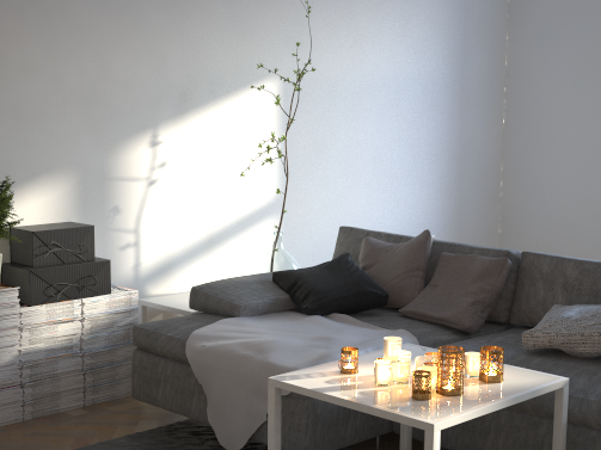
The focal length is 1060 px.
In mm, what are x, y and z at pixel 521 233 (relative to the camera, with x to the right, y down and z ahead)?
(1518, 59, 7309)

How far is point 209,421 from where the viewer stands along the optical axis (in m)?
4.18

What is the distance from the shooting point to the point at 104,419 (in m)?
4.58

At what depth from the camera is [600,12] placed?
6.77 m

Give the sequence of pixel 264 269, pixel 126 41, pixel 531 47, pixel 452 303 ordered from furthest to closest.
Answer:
pixel 531 47, pixel 264 269, pixel 126 41, pixel 452 303

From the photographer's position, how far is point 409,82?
659 cm

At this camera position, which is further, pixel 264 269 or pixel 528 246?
pixel 528 246

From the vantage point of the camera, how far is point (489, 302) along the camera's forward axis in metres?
4.57

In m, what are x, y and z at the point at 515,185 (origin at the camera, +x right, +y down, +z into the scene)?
(1.47, -0.27, 7.31)

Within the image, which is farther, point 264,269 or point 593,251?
point 593,251

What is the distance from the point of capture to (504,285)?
15.3 ft

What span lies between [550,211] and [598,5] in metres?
1.36

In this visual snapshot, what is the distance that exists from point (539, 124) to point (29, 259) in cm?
385

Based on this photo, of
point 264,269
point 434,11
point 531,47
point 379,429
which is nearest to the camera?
point 379,429

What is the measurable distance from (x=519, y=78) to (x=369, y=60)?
141 cm

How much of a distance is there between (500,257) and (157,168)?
1746 mm

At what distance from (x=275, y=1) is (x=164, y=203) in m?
1.29

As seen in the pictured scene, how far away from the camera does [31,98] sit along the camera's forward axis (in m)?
4.73

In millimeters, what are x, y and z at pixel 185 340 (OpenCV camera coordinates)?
(-471, 476, 4324)

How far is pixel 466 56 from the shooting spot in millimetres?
6980

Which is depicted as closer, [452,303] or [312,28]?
[452,303]

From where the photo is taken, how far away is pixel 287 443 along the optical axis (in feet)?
12.8

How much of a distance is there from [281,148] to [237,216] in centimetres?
48
